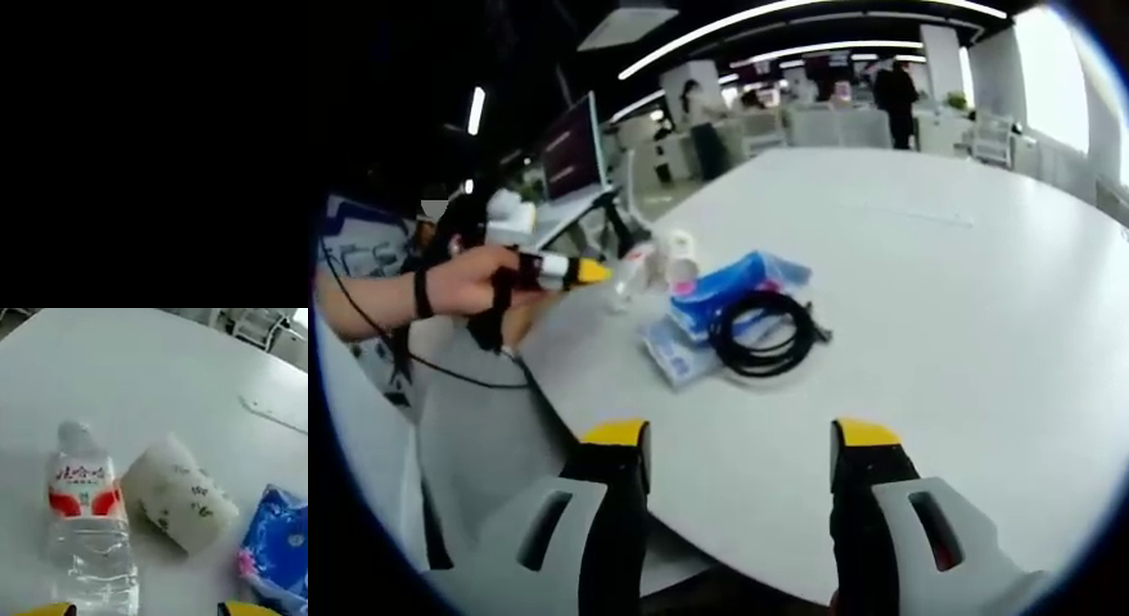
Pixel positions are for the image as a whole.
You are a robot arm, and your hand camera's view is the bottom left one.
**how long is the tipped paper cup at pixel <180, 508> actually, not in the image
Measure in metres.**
0.083 m

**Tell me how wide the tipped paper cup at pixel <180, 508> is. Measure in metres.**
0.054 m

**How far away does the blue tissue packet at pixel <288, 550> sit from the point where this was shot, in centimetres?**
23.4 cm

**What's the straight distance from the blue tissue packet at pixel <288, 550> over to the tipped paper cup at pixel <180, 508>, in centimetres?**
12.1 cm

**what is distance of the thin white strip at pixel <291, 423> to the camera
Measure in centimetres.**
51.9 cm

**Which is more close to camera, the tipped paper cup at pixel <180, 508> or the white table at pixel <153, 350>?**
The tipped paper cup

